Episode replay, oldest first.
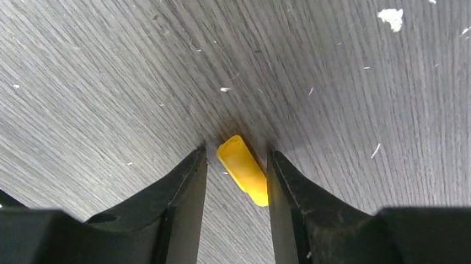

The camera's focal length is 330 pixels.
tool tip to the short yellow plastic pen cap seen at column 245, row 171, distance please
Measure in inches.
0.3 inches.
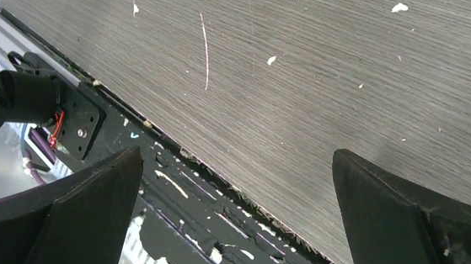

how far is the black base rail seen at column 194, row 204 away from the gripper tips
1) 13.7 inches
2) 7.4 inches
2
